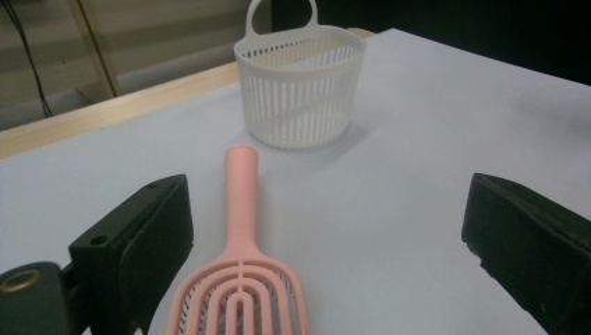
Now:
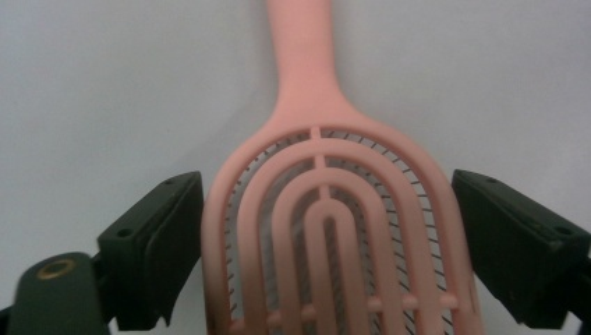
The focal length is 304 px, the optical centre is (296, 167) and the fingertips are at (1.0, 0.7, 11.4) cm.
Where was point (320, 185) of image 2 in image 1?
[238, 285]
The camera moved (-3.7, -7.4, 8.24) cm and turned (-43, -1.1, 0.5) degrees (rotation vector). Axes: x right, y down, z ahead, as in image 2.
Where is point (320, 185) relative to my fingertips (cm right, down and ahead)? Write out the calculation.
Same point in image 1: (238, 285)
Lens distortion: small
Without the rotation = (238, 285) rotated by (43, 1.1, -0.5) degrees = (244, 46)
Disparity in y = 46 - 185 = -139 px
Pixels from centre = 46 - 167 = -121 px
Depth = (focal length * move down - pixels from centre * move ahead) / disparity = (304 * (-7.4) - (-121) * 8.24) / (-139) = (-2249.6 - (-997.04)) / (-139) = -1252.56 / (-139) = 9.0 cm
Right of the camera = (x - centre x) * depth / focal length = (320 - 296) * 9.0 / 304 = 0.7 cm
Down from the camera = (y - centre y) * depth / focal length = (185 - 167) * 9.0 / 304 = 0.5 cm
From the fingertips = (right, down, depth) - fingertips = (0.7, 0.5, 9.0) - (1.0, 0.7, 11.4) = (-0.3, -0.2, -2.4) cm
Would closing now pinch that exact spot? yes
